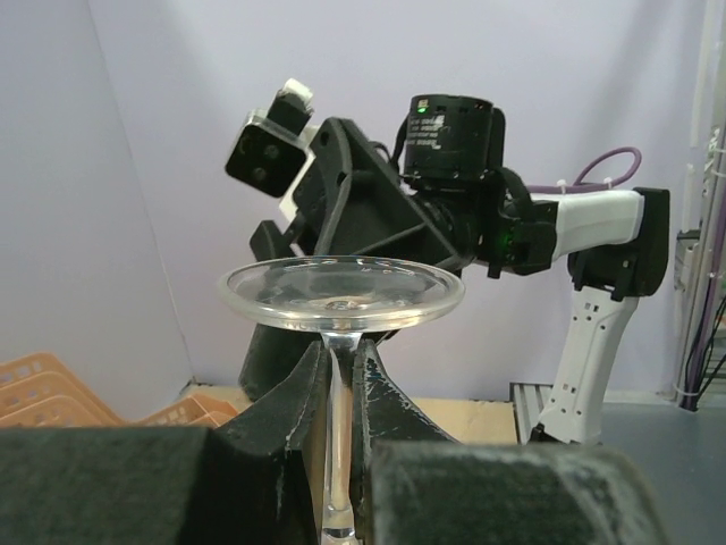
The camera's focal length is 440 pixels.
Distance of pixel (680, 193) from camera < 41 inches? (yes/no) Yes
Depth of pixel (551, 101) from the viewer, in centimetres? 73.0 centimetres
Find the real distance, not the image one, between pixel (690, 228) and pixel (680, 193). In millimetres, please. 63 millimetres
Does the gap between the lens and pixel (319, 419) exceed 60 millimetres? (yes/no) Yes
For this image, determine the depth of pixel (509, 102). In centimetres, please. 74.3 centimetres
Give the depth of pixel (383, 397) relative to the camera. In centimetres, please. 9.5 centimetres
